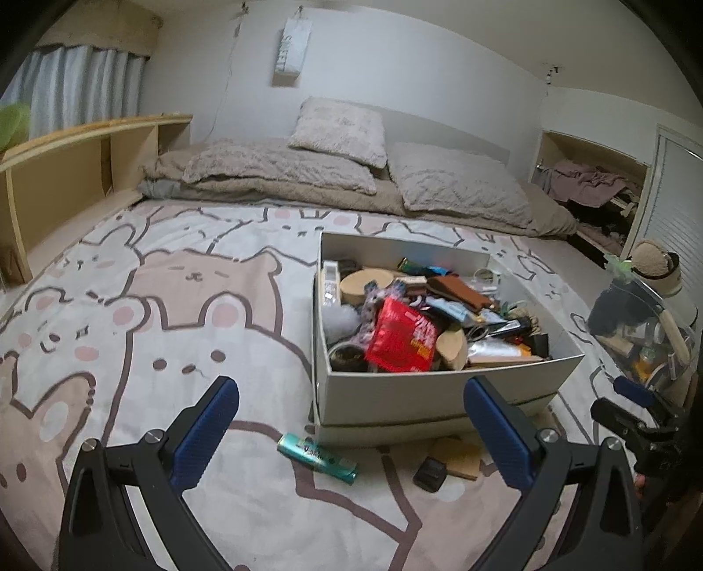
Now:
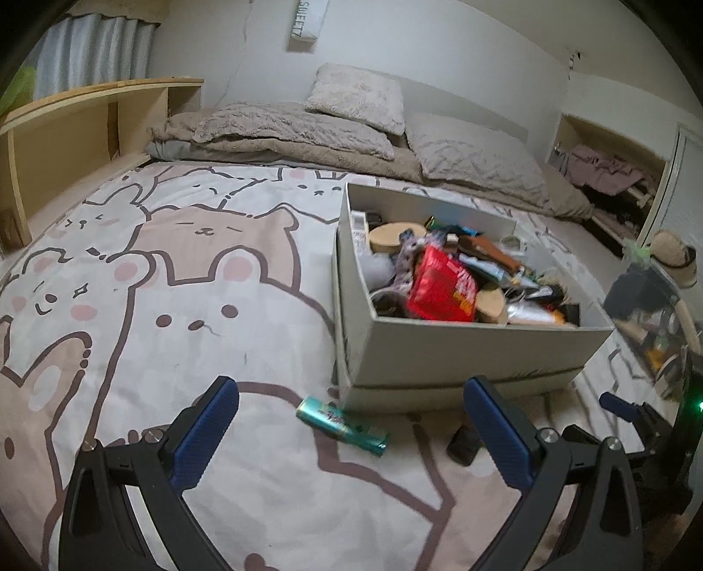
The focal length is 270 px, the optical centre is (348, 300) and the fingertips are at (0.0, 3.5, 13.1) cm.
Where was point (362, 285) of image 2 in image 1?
[322, 342]
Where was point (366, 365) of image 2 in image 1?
[329, 409]
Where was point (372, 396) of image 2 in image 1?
[341, 433]
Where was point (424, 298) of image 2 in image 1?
[381, 348]
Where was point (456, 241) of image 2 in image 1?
[425, 282]
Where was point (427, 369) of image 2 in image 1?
[386, 410]
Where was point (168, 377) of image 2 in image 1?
[166, 415]
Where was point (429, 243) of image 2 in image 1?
[389, 295]
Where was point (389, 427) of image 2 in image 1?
[358, 458]
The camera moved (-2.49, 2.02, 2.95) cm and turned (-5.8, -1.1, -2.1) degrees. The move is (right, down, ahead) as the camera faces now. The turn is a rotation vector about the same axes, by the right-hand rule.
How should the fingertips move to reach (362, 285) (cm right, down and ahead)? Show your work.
In image 1: (322, 342)
Lens distortion: small
With the camera's turn undone = (322, 342) rotated by (5.8, 1.1, 2.1) degrees = (326, 313)
Disparity in x = 326 - 362 = -36 px
Pixels from centre = 326 - 348 = -22 px
Depth = (focal length * move right - pixels from centre * move ahead) / disparity = (270 * (-2.49) - (-22) * 2.95) / (-36) = (-672.3 - (-64.9)) / (-36) = -607.4 / (-36) = 16.9 cm
Right of the camera = (x - centre x) * depth / focal length = (362 - 348) * 16.9 / 270 = 0.9 cm
Down from the camera = (y - centre y) * depth / focal length = (285 - 300) * 16.9 / 270 = -0.9 cm
From the fingertips = (right, down, depth) - fingertips = (0.9, -0.9, 16.9) - (0.0, 3.5, 13.1) = (0.9, -4.4, 3.8) cm
Between the fingers? no
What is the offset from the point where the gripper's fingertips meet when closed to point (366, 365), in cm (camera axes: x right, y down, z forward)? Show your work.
In image 1: (329, 409)
Lens distortion: small
With the camera's turn undone = (329, 409) rotated by (5.8, 1.1, 2.1) degrees = (331, 378)
Disparity in x = 331 - 366 = -35 px
Pixels from centre = 331 - 348 = -17 px
Depth = (focal length * move right - pixels from centre * move ahead) / disparity = (270 * (-2.49) - (-17) * 2.95) / (-35) = (-672.3 - (-50.15)) / (-35) = -622.15 / (-35) = 17.8 cm
Right of the camera = (x - centre x) * depth / focal length = (366 - 348) * 17.8 / 270 = 1.2 cm
Down from the camera = (y - centre y) * depth / focal length = (365 - 300) * 17.8 / 270 = 4.3 cm
From the fingertips = (right, down, depth) - fingertips = (1.2, 4.3, 17.8) - (0.0, 3.5, 13.1) = (1.2, 0.8, 4.7) cm
Between the fingers? no
